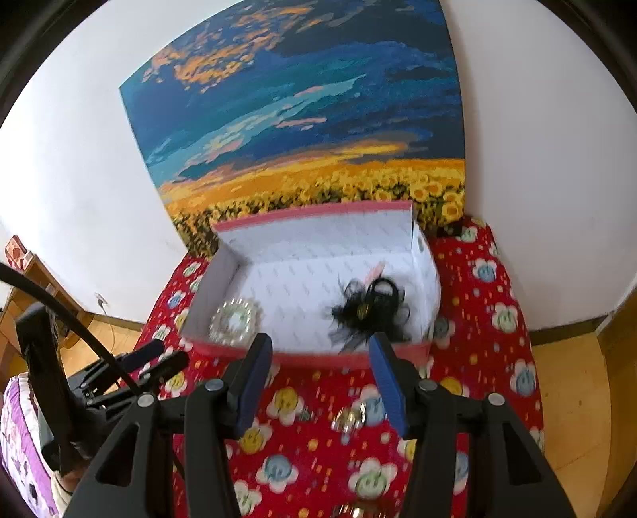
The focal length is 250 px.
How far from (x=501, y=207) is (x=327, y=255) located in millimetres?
301

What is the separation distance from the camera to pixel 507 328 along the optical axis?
0.202m

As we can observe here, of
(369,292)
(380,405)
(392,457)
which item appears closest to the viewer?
(392,457)

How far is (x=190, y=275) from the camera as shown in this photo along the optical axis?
415 mm

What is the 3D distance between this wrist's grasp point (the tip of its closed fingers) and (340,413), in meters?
0.117

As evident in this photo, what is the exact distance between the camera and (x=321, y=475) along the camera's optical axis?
163 mm

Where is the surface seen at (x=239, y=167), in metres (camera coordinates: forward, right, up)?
(0.307, -0.113, 0.153)

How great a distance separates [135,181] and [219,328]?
1.315 ft

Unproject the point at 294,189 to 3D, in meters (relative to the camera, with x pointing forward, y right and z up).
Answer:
(0.319, -0.035, 0.118)

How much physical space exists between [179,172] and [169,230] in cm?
21.4

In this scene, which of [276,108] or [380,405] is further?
[276,108]

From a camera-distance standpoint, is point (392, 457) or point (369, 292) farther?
point (369, 292)

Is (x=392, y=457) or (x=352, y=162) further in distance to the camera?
(x=352, y=162)

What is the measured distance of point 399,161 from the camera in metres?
0.265

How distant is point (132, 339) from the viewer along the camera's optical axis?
1.131m

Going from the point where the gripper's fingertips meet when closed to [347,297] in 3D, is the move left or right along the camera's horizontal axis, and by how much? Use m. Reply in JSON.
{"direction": "right", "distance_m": 0.027}

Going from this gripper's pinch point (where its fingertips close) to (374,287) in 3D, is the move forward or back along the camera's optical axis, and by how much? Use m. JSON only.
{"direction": "forward", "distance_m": 0.111}

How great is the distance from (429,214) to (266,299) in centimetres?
24.9

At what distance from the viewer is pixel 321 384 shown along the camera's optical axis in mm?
227

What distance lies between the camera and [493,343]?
0.652ft

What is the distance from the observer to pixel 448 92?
188mm

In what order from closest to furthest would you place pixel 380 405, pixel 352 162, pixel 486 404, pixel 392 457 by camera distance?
pixel 486 404, pixel 392 457, pixel 380 405, pixel 352 162

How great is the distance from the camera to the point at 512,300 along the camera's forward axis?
222 millimetres

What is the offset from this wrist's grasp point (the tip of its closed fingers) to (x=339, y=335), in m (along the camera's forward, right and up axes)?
(0.128, 0.020, -0.028)

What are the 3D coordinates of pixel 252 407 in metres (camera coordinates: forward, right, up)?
(0.077, -0.024, -0.048)

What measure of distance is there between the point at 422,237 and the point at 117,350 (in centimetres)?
171.3

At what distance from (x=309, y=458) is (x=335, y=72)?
39.6 cm
